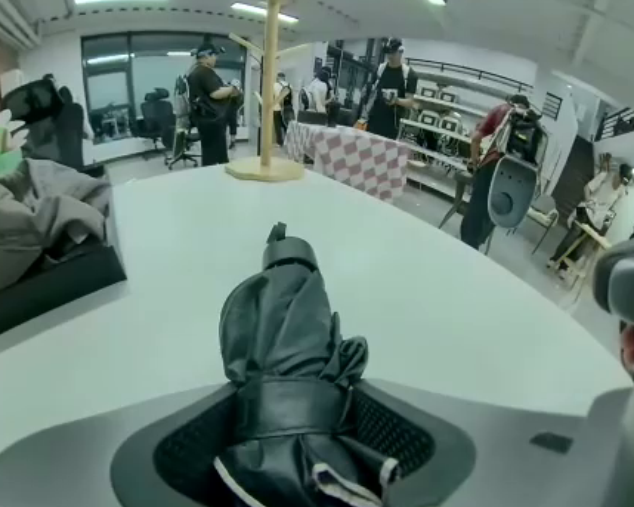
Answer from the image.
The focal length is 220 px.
between the spot at pixel (408, 260) and the spot at pixel (129, 302) which is further from camera the spot at pixel (408, 260)
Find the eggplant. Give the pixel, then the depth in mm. I can't see the eggplant here.
Find a folded black umbrella and give the pixel. (283, 339)
Estimate the distance between the camera and the spot at pixel (448, 157). 3208 millimetres
